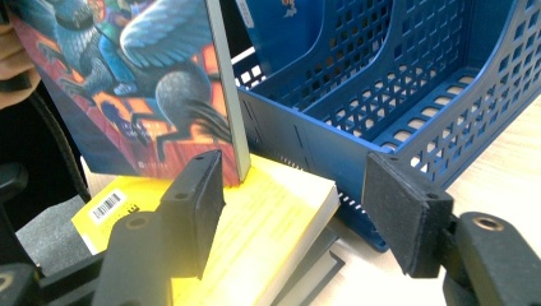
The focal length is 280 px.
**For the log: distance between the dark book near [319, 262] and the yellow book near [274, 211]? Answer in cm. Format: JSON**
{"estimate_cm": 4.8}

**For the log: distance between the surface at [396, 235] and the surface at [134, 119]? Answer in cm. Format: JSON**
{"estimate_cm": 21.7}

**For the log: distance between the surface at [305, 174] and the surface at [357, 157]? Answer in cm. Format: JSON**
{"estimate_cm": 4.5}

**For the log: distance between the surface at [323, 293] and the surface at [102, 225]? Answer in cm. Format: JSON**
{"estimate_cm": 20.2}

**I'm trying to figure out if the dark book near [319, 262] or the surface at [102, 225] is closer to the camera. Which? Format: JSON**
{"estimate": "dark book near [319, 262]"}

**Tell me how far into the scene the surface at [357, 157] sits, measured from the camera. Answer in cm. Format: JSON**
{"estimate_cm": 17.8}

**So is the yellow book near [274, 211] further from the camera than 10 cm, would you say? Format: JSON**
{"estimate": true}

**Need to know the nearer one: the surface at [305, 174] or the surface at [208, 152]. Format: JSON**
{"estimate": "surface at [208, 152]"}

